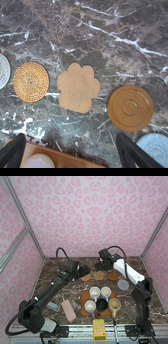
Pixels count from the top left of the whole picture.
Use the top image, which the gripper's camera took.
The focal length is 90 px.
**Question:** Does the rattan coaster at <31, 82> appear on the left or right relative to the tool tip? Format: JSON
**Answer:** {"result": "left"}

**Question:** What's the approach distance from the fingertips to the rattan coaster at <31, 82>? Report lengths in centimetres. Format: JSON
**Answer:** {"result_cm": 18.2}

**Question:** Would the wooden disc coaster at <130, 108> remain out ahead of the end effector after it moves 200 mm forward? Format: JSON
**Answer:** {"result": false}

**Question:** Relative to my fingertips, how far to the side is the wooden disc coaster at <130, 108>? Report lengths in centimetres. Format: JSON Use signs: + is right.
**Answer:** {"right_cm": 15.4}

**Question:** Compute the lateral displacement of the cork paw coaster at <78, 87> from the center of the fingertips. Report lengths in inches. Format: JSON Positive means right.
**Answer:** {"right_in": 1.0}

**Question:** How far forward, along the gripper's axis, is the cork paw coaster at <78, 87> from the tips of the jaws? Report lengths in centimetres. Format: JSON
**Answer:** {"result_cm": 15.9}

